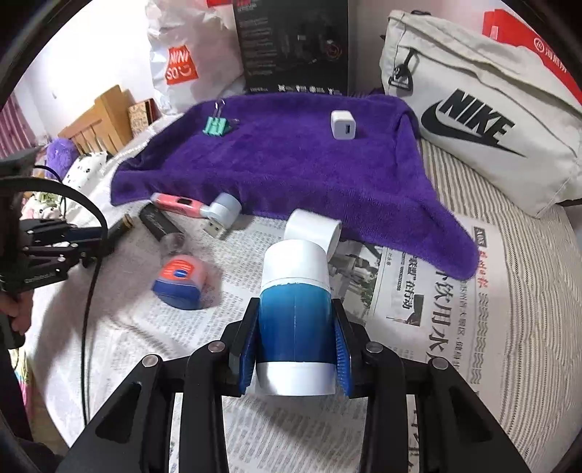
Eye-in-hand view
The image puts the point at <464, 135> at a depth of 18.7 centimetres.
The distance from the camera to the point at <394, 144> comes out to 22.4 centimetres.
From where the picture was taken, the point at <236, 262> is about 16.1 centimetres away.
When the point at <255, 347> and the point at <198, 144> are compared by camera distance, the farther is the point at <198, 144>.
Comparing how far the point at <456, 337> and the point at <241, 108> are from the camera, the nearer is the point at <456, 337>.
